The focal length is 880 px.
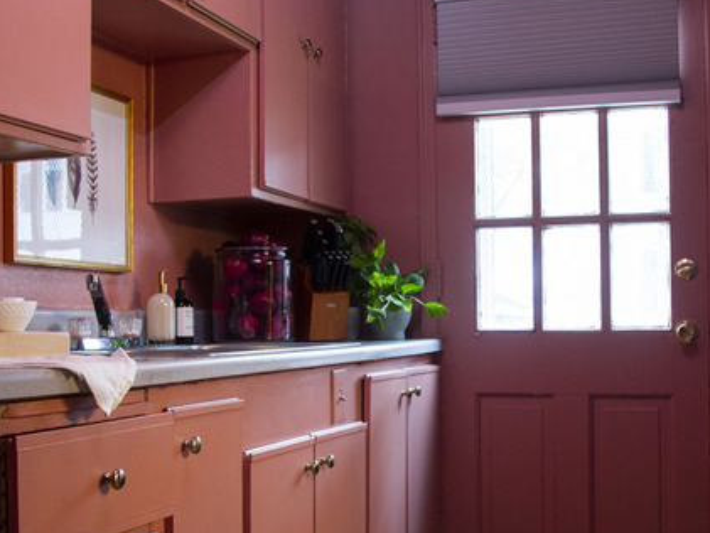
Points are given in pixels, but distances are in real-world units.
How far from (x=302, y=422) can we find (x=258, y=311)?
68 centimetres

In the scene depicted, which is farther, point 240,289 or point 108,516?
point 240,289

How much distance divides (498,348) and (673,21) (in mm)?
1183

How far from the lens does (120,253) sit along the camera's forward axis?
2368 millimetres

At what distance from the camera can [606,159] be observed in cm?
279

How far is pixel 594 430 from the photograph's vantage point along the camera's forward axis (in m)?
2.75

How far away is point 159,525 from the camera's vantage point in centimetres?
145

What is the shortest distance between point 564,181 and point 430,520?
1175 mm

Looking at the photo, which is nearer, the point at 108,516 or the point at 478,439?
the point at 108,516

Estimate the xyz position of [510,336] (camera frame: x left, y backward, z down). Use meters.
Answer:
(-0.51, -2.86, 0.23)

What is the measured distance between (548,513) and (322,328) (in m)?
0.95

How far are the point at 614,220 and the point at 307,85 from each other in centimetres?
106

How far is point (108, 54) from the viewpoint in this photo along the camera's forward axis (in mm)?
2371

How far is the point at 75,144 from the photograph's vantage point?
5.73 feet

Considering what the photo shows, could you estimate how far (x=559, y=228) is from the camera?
2.84 metres

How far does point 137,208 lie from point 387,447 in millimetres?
943

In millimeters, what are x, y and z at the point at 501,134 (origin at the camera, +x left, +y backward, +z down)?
(-493, -2924, -444)

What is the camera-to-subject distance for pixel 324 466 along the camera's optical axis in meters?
2.04

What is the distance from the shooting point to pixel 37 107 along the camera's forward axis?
164 centimetres

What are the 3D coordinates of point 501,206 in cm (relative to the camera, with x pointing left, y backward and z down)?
(-49, -292, -20)
